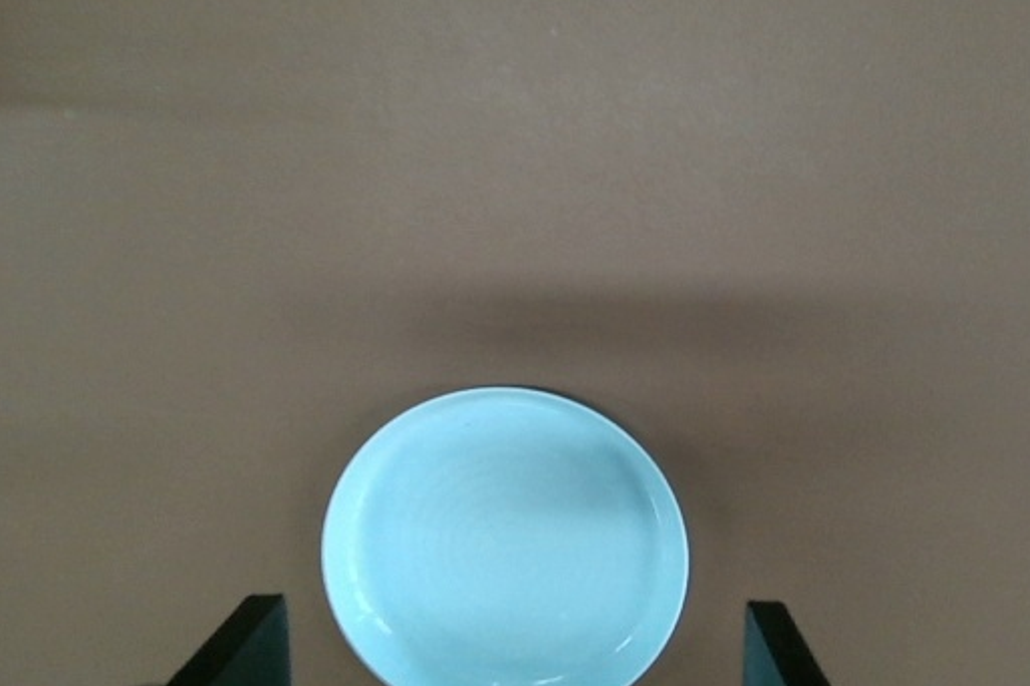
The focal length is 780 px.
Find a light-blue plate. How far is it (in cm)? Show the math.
Pixel: (504, 536)
Edges: (322, 557), (687, 557)
Span in pixels = 687 - 322 = 365 px
True span ≈ 18.3 cm
Depth = focal length * true span / span in pixels = 780 * 18.3 / 365 = 39.1 cm
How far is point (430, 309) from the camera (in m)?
0.39
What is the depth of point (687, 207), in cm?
37.2
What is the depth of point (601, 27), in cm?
35.9
